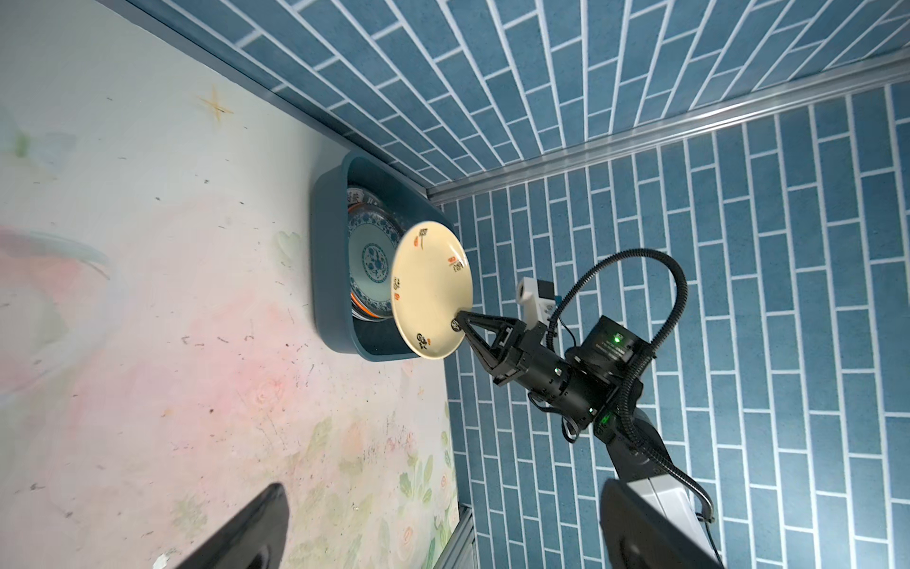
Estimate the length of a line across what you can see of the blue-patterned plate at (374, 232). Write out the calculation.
Actual size: about 14.6 cm
Edge pixels: (375, 206), (375, 316)
Apparent size = 316 - 206 = 110 px
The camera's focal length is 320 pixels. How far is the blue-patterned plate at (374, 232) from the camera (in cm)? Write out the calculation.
Distance = focal length * actual size / apparent size = 320 * 14.6 / 110 = 42.5 cm
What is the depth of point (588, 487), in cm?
67.7
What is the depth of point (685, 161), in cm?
57.9
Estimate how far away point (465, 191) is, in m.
0.727
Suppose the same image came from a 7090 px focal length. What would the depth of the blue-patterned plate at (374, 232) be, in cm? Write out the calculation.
Distance = focal length * actual size / apparent size = 7090 * 14.6 / 110 = 941.0 cm
